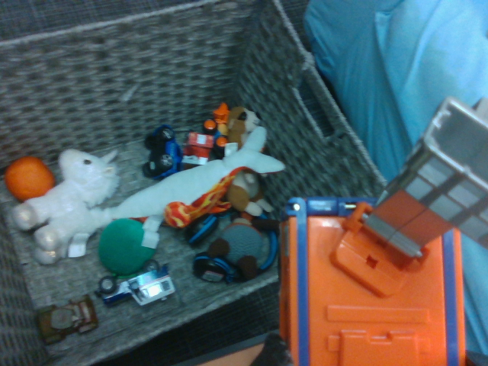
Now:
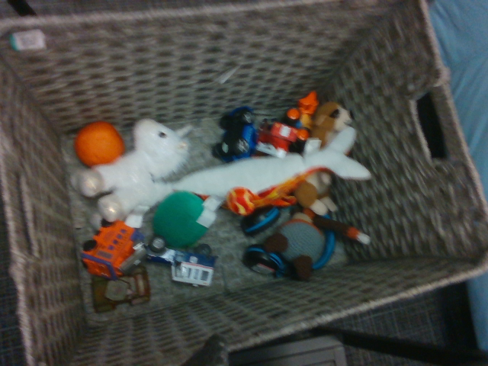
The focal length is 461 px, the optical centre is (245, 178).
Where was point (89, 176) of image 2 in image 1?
[22, 210]
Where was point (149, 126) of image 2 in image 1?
[73, 155]
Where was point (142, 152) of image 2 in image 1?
[71, 181]
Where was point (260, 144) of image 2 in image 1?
[184, 157]
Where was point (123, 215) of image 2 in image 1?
[63, 244]
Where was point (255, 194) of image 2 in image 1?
[189, 205]
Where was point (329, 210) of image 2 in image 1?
[264, 211]
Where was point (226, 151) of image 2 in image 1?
[153, 168]
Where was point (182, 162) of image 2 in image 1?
[113, 185]
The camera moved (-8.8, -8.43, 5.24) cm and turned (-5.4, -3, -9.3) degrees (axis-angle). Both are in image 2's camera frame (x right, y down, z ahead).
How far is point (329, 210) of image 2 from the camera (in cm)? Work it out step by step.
Match in image 1: (264, 211)
Lens distortion: small
Without the rotation = (264, 211) rotated by (5.4, 3, 9.3) degrees = (286, 172)
Shift in x = 286 - 329 = -43 px
Pixels from centre = 286 - 245 = 41 px
Depth = (focal length * move right - pixels from centre * move ahead) / shift = (461 * (-8.8) - 41 * 5.24) / (-43) = (-4056.8 - 214.84) / (-43) = -4271.64 / (-43) = 99.3 cm
